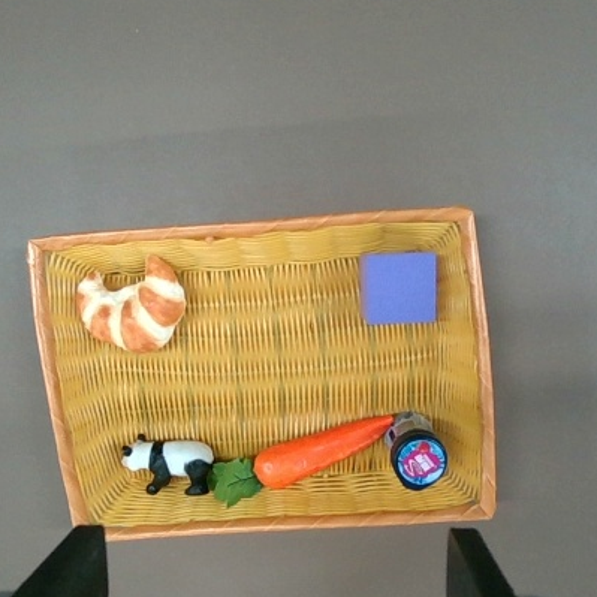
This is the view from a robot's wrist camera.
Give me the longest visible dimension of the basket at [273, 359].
39.5 centimeters

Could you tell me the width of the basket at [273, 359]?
27.6 centimeters

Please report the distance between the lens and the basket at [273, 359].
57.6 centimeters

